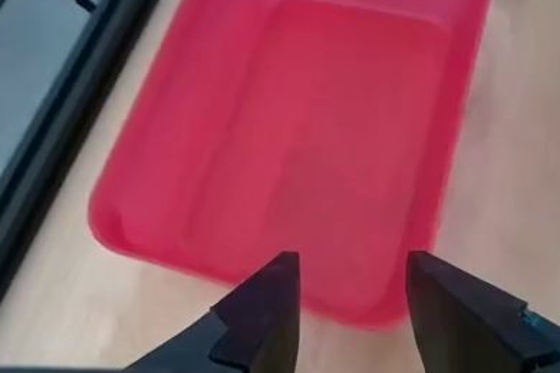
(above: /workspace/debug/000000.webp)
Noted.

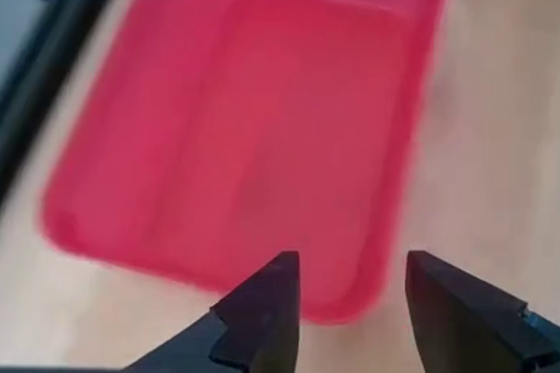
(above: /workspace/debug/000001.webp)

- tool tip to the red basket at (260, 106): 15.3 cm
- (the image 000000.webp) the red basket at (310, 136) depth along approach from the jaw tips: 14.0 cm
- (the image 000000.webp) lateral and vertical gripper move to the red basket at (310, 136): left by 1.2 cm, up by 0.3 cm
